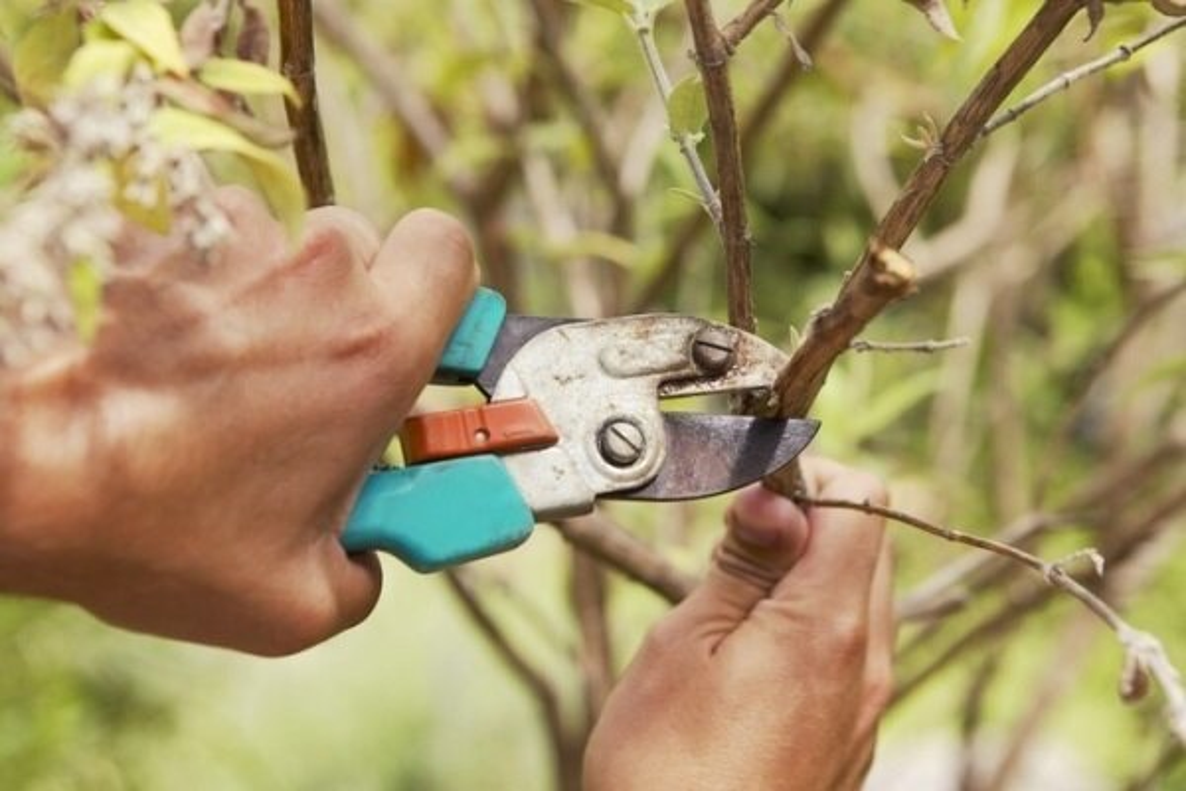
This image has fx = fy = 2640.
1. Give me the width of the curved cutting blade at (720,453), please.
around 19 mm
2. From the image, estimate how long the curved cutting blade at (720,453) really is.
around 54 mm
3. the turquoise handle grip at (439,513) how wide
around 24 mm
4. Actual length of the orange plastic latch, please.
around 36 mm
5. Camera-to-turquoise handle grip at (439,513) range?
around 609 mm
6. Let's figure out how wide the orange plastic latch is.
around 11 mm
